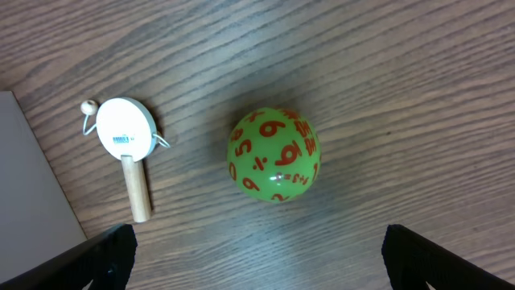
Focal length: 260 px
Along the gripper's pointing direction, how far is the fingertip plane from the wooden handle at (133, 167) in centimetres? 10.7
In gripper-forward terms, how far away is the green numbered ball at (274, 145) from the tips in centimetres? 6.7
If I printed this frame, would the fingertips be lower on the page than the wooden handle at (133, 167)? yes
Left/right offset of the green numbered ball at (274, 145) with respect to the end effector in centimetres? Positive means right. 1.1
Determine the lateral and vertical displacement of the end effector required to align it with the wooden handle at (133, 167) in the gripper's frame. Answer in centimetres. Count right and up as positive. (-9.7, -3.2)
